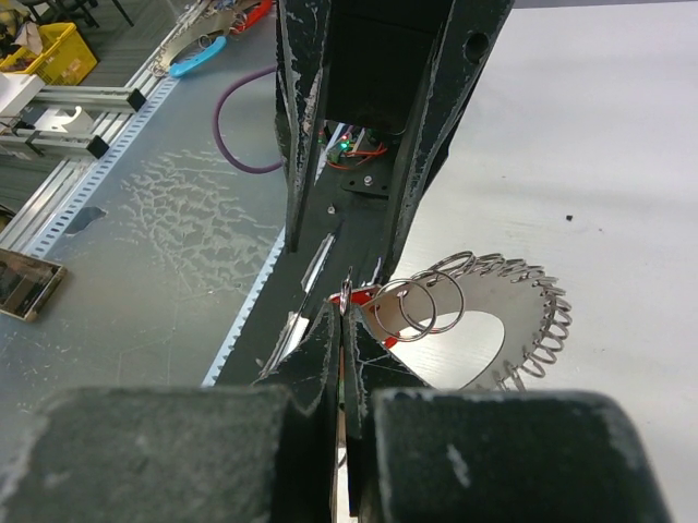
At what distance from the camera does pixel 344,218 appear? Tell me briefly.
Pixel 344,218 is at a depth of 47.2 cm.
Depth reading at pixel 455,344? Tell me briefly.
Measured from the camera, pixel 455,344 is 37.3 cm away.
what is distance of pixel 566,204 to the camera
Tell me briefly.
Pixel 566,204 lies at roughly 41.3 cm from the camera.
What's the distance to pixel 532,140 from the camera position? Tell me briefly.
The depth of pixel 532,140 is 46.4 cm.
Which has more distance from the camera: pixel 388,63 or pixel 338,233? Tell me briefly.
When pixel 338,233 and pixel 388,63 are compared by camera distance, the farther is pixel 338,233.
Let me know the depth of pixel 117,19. Tell me briefly.
Pixel 117,19 is at a depth of 286.3 cm.
